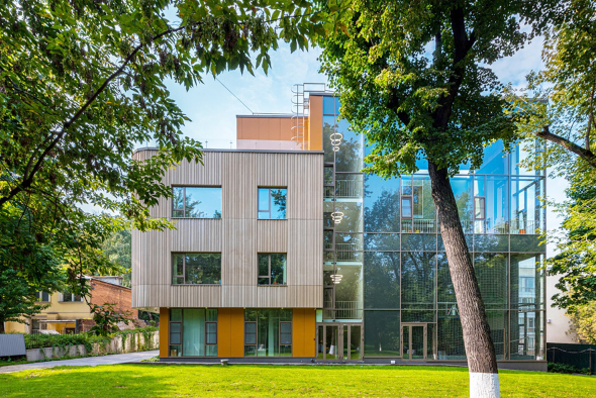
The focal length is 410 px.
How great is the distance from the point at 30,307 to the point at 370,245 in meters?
19.4

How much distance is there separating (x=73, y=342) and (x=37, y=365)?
202 inches

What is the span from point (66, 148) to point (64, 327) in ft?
110

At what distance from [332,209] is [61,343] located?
17.6 m

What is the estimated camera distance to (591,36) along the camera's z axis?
8.93 meters

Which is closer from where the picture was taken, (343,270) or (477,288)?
(477,288)

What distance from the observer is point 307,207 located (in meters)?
20.7

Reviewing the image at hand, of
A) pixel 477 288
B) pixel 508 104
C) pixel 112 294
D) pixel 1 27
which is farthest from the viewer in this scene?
pixel 112 294

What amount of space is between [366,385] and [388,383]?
88cm

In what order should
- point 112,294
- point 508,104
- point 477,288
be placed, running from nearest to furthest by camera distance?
point 477,288, point 508,104, point 112,294

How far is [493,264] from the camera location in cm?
2159

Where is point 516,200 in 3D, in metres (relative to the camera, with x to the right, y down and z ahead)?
(11.74, 0.09, 22.01)

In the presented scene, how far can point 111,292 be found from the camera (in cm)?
3560

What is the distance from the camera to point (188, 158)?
640 centimetres

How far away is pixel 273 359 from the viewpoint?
2010 cm

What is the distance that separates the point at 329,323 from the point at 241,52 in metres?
18.7

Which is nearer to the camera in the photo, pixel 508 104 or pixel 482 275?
pixel 508 104

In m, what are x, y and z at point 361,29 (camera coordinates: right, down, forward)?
(1.56, -4.18, 10.22)

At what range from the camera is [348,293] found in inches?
838

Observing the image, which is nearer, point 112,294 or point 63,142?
point 63,142

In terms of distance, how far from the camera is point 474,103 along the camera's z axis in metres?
11.2

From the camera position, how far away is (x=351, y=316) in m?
21.0

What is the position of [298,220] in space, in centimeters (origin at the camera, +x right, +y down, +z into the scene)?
(3, 110, 2062)
